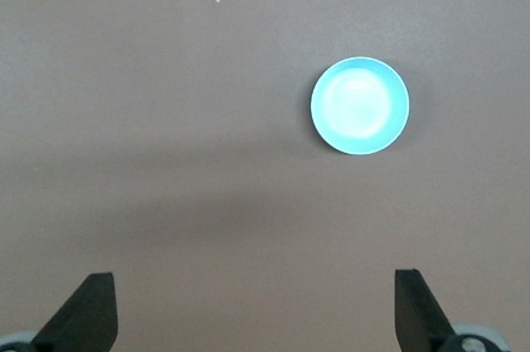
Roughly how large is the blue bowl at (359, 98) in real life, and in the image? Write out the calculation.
Real size ≈ 12.3 cm
Edges: (311, 106), (408, 106)
Apparent size = 408 - 311 = 97 px
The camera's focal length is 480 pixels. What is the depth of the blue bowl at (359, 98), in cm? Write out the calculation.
Depth = focal length · real size / apparent size = 480 · 12.3 / 97 = 60.9 cm
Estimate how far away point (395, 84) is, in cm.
60.2
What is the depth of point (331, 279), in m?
0.641
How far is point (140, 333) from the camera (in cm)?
65.4
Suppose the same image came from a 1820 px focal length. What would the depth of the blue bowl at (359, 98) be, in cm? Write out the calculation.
Depth = focal length · real size / apparent size = 1820 · 12.3 / 97 = 230.8 cm
